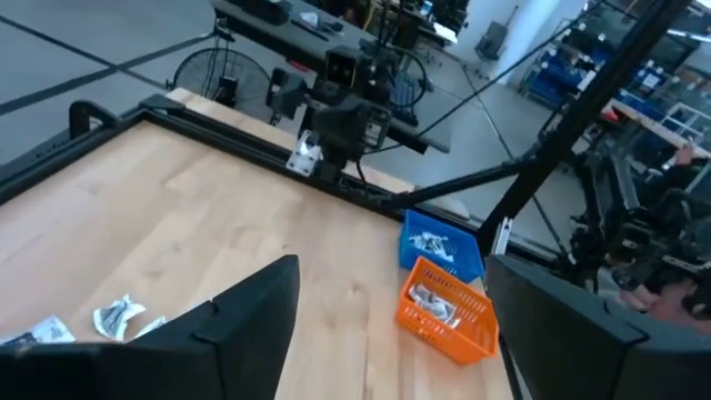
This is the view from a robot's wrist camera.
**Question:** Tell me the horizontal and vertical moves to align the end effector with the small white packet located at (112, 317). No need to be exact.
**Answer:** Left: 270 millimeters; down: 186 millimeters.

**Question:** Can you tell how far the small white packet located at (112, 317) is from the camera? No need to be exact.
**Answer:** About 376 millimeters.

